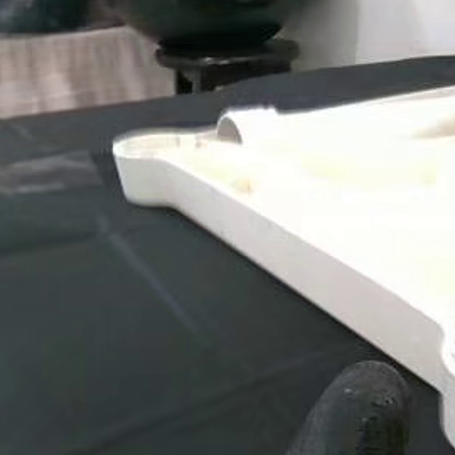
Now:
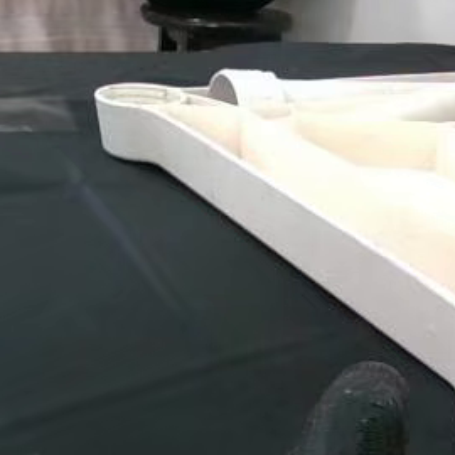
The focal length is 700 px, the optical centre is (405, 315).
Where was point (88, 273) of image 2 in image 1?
[122, 315]
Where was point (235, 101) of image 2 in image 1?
[239, 141]
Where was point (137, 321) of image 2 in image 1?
[168, 354]
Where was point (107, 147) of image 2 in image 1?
[128, 196]
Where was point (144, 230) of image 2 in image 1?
[169, 269]
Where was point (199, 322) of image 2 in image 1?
[225, 350]
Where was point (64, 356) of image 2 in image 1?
[106, 393]
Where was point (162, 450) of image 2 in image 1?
out of view
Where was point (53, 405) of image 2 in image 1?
[99, 437]
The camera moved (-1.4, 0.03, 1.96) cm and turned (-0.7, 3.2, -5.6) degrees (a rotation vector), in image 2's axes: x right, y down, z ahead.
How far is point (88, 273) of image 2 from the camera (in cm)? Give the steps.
In image 1: (122, 315)
Lens distortion: small
Corrected for the turn = (122, 315) rotated by (0.7, -3.2, 5.6) degrees = (77, 276)
Shift in x = 77 - 88 = -11 px
Pixels from centre = 77 - 405 = -328 px
Depth = (focal length * move right - pixels from centre * move ahead) / shift = (700 * (-1.4) - (-328) * 1.96) / (-11) = (-980 - (-642.88)) / (-11) = -337.12 / (-11) = 30.6 cm
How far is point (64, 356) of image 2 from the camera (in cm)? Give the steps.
In image 1: (106, 393)
Lens distortion: small
Corrected for the turn = (106, 393) rotated by (0.7, -3.2, 5.6) degrees = (53, 354)
Shift in x = 53 - 64 = -11 px
Pixels from centre = 53 - 405 = -352 px
Depth = (focal length * move right - pixels from centre * move ahead) / shift = (700 * (-1.4) - (-352) * 1.96) / (-11) = (-980 - (-689.92)) / (-11) = -290.08 / (-11) = 26.4 cm
